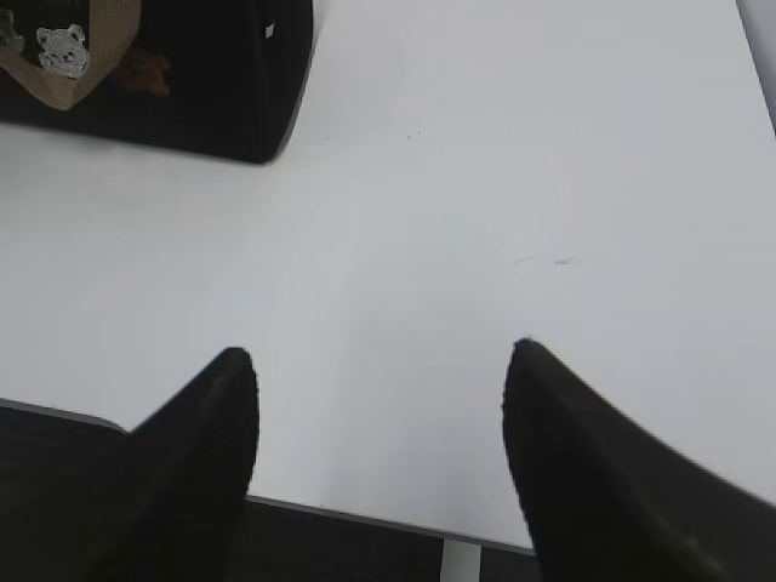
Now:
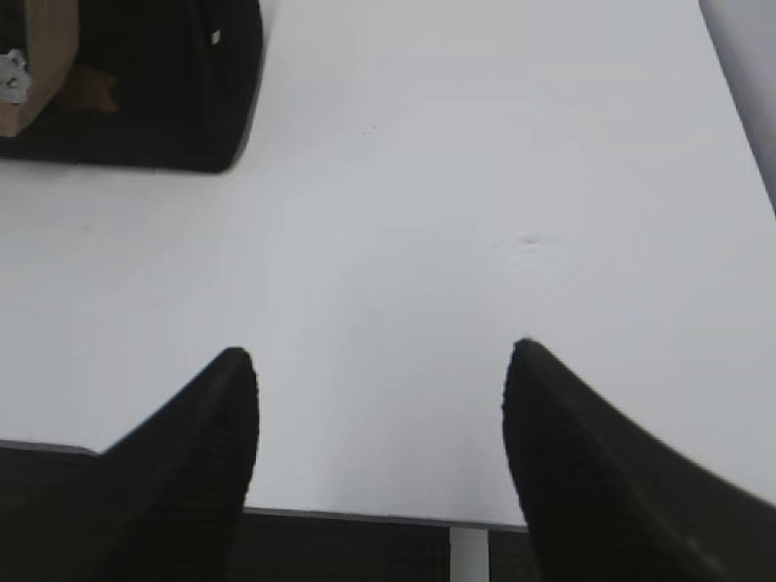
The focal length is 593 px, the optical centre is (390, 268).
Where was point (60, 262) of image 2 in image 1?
[97, 234]
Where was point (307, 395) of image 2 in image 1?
[322, 391]
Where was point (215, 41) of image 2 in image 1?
[268, 35]
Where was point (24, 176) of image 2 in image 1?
[72, 147]
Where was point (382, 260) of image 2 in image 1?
[409, 266]
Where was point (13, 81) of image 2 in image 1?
[70, 56]
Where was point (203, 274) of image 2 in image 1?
[233, 261]
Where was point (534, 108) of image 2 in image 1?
[575, 131]
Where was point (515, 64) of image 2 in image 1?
[561, 85]
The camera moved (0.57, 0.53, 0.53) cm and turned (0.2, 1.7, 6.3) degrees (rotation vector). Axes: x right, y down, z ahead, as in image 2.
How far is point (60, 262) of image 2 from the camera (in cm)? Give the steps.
Match in image 1: (97, 234)
Lens distortion: small
Without the rotation = (97, 234) rotated by (-0.2, -1.7, -6.3) degrees = (73, 269)
Shift in x = 73 - 60 = 13 px
Pixels from centre = 73 - 390 = -317 px
Depth = (focal length × move right - pixels from centre × move ahead) / shift = (593 × 0.57 - (-317) × 0.53) / 13 = (338.01 - (-168.01)) / 13 = 506.02 / 13 = 38.9 cm
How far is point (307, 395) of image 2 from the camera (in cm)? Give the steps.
Match in image 1: (322, 391)
Lens distortion: small
Without the rotation = (322, 391) rotated by (-0.2, -1.7, -6.3) degrees = (318, 401)
Shift in x = 318 - 307 = 11 px
Pixels from centre = 318 - 390 = -72 px
Depth = (focal length × move right - pixels from centre × move ahead) / shift = (593 × 0.57 - (-72) × 0.53) / 11 = (338.01 - (-38.16)) / 11 = 376.17 / 11 = 34.2 cm
